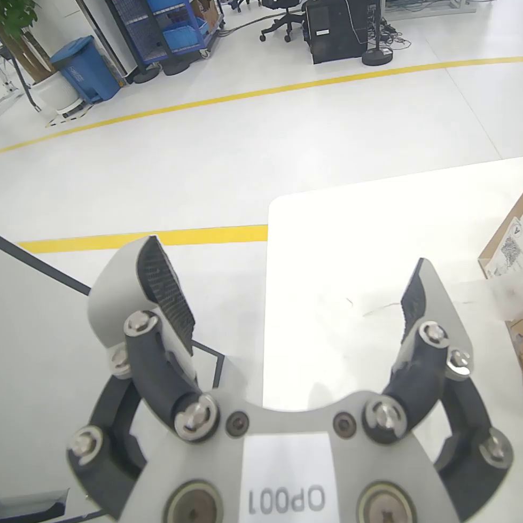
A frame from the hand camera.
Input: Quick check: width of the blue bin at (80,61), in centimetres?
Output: About 39.0cm, judging by the image.
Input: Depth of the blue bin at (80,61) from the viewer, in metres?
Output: It's roughly 2.212m from the lens.
